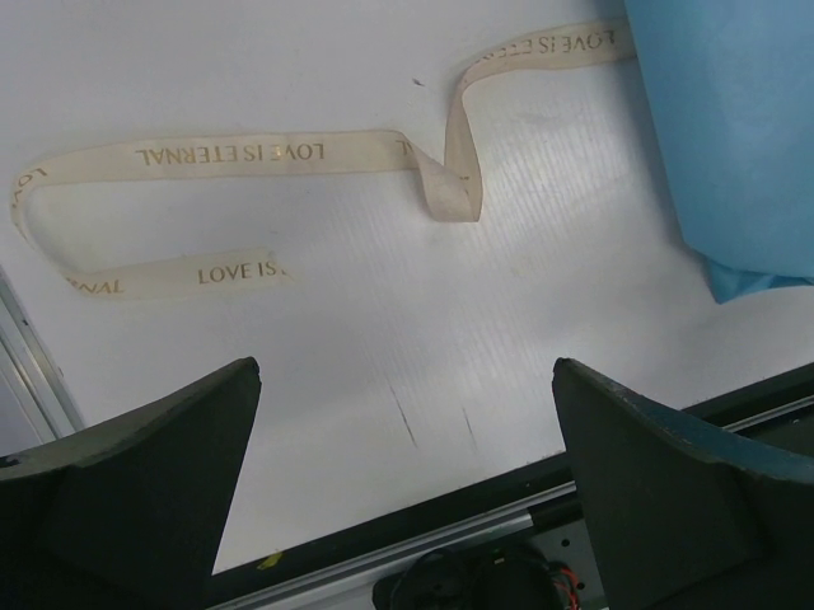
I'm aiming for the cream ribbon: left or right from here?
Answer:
Right.
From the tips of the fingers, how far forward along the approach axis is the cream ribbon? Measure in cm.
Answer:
19.4 cm.
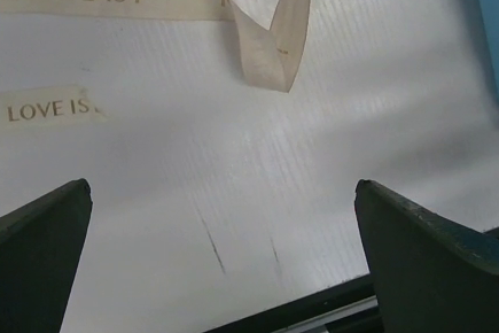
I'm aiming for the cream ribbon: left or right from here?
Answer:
Right.
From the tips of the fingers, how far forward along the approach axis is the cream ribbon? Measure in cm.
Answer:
15.5 cm.
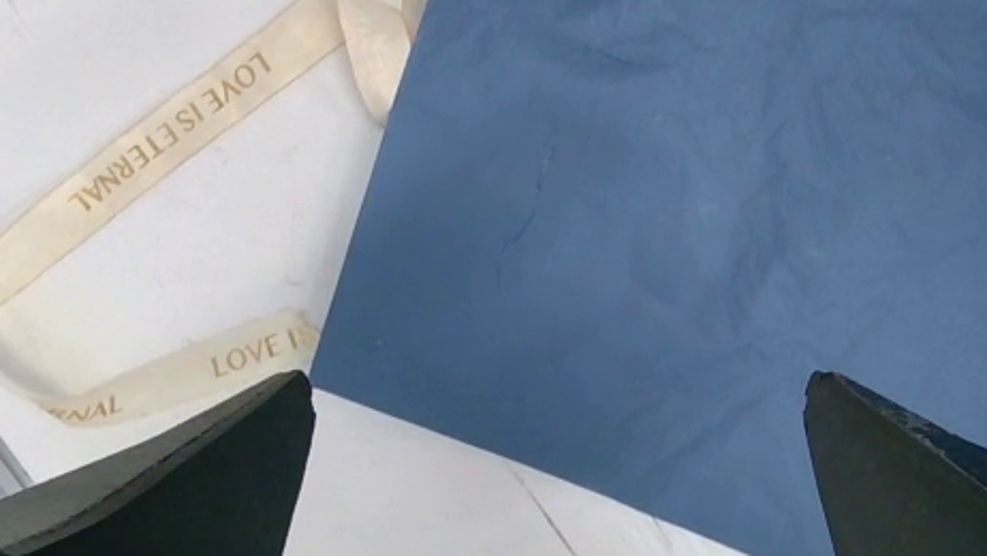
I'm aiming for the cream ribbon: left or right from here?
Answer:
Left.
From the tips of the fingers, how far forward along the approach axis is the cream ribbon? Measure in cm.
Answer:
23.4 cm.
